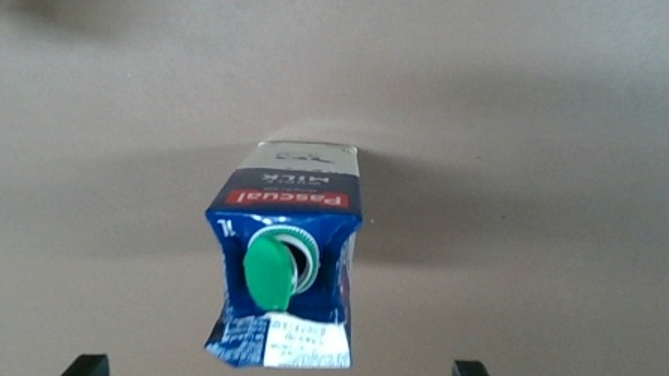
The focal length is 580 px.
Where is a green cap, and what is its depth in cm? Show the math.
Pixel: (269, 262)
Edge pixels: (266, 236), (276, 310)
Size in pixels = √((276 - 266)² + (310 - 236)²) = 75 px
Real size ≈ 3.2 cm
Depth = focal length · real size / size in pixels = 580 · 3.2 / 75 = 24.7 cm
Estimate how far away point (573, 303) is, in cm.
46.3
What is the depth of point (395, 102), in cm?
43.3
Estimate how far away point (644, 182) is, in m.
0.44
